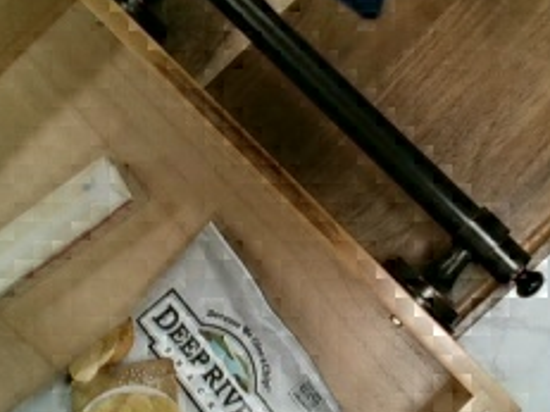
Q: At what distance from the camera does the chip bag at (194,391) appear?
(A) 21.1 cm
(B) 10.9 cm
(C) 5.6 cm
(D) 40.9 cm
A: D
Q: Along the viewing direction, how far away is the handle at (348,105)?
(A) 24.7 cm
(B) 38.5 cm
A: B
Q: What is the Euclidean distance between pixel (515,27) and the dark tray at (536,70)?
(A) 11.0 cm
(B) 5.8 cm
(C) 1.6 cm
(D) 3.0 cm
A: D
Q: Depth of the dark tray at (536,70) from the viewer?
(A) 43.9 cm
(B) 78.2 cm
A: A
